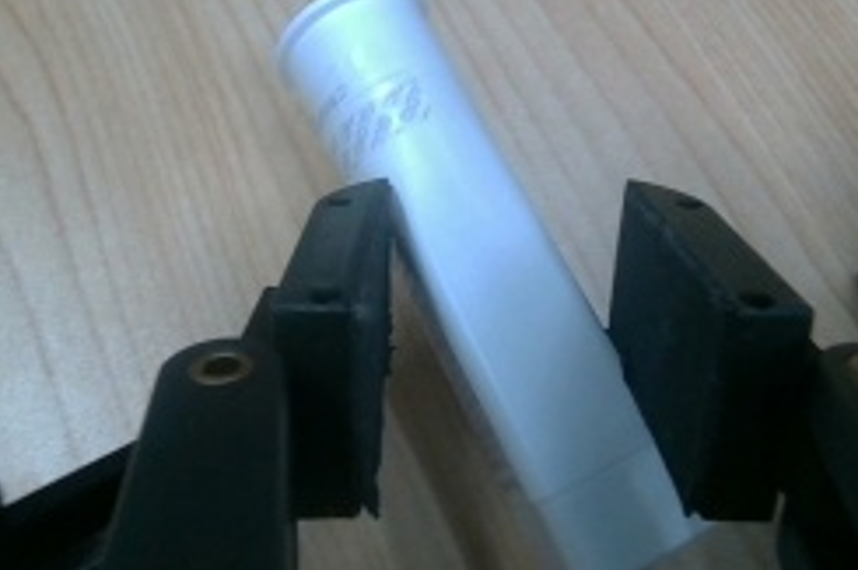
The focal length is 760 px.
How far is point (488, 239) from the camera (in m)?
0.093
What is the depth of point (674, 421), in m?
0.080
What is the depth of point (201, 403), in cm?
6.3
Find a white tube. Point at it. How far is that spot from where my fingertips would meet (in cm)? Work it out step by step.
Where the fingertips would meet: pixel (489, 256), depth ≈ 11.2 cm
White tube: pixel (362, 57), depth ≈ 11.2 cm
Ahead = object depth - fingertip depth = 11.2 - 11.2 = 0.0 cm
Right of the fingertips ≈ -1.9 cm
Down from the fingertips ≈ -2.9 cm
Total distance = sqrt(ahead^2 + right^2 + down^2) = sqrt(0.0^2 + (-1.9)^2 + (-2.9)^2) = 3.5 cm
